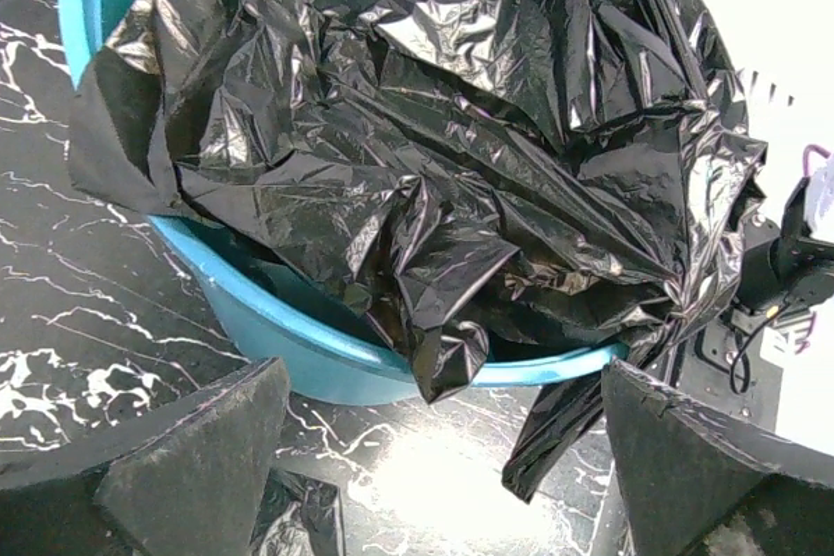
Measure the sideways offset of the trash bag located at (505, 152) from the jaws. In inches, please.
Roughly 0.9 inches right.
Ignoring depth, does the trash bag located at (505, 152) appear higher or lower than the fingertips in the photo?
In the photo, the trash bag located at (505, 152) appears higher than the fingertips.
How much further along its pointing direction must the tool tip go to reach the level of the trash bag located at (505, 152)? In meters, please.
Something like 0.084 meters.
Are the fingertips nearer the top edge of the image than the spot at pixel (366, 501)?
Yes.
